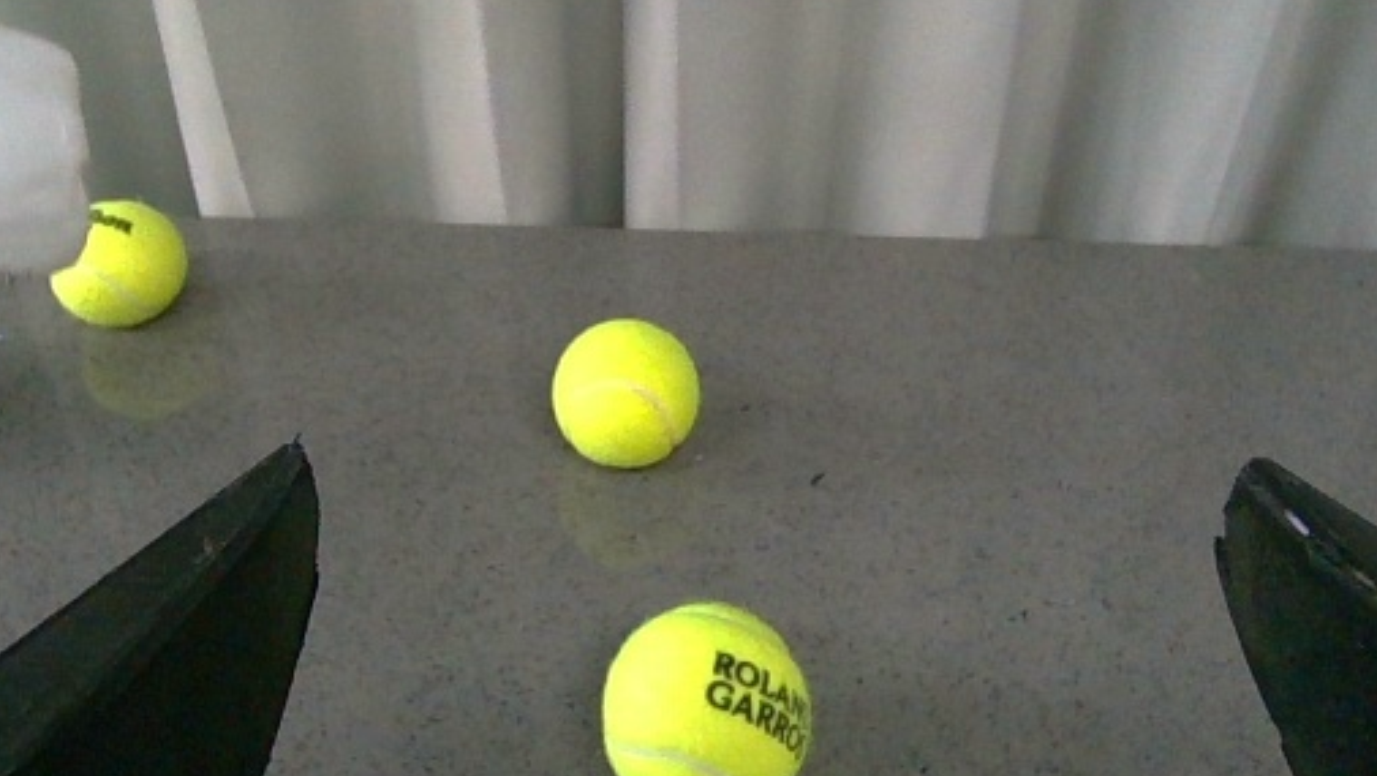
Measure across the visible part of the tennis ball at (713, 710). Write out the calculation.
Real size: about 6.5 cm
Opposite edges: (612, 767), (795, 665)
Apparent size = sqrt((795 - 612)^2 + (767 - 665)^2) = 210 px
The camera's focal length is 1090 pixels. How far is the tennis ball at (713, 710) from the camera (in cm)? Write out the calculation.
Distance = focal length * real size / apparent size = 1090 * 6.5 / 210 = 33.7 cm
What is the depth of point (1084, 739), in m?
0.386
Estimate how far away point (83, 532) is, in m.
0.467
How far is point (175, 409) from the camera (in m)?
0.541
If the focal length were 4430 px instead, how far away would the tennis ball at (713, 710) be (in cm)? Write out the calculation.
Distance = focal length * real size / apparent size = 4430 * 6.5 / 210 = 137.1 cm
